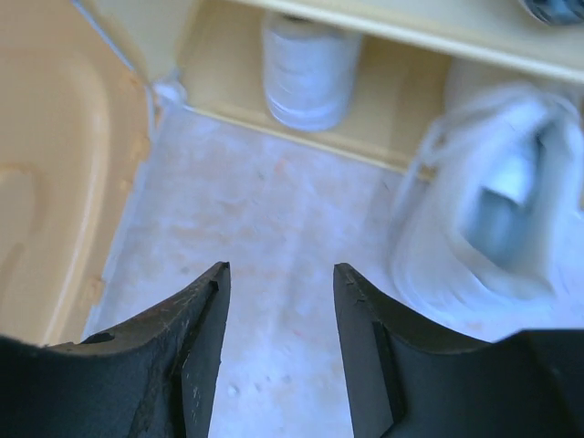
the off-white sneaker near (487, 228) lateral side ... right
